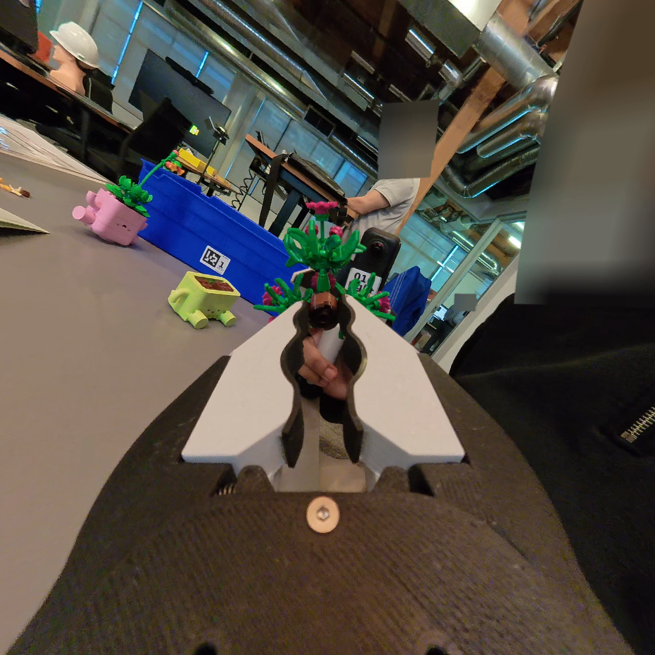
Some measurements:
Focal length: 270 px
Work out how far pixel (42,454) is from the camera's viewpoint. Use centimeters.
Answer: 13 centimeters
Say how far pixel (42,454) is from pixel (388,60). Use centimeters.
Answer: 482 centimeters
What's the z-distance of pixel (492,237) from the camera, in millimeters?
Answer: 3671 millimeters
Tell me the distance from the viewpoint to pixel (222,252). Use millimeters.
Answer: 432 millimeters
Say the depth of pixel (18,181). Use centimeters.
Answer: 34 centimeters
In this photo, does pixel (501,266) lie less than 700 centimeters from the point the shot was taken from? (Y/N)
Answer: Y
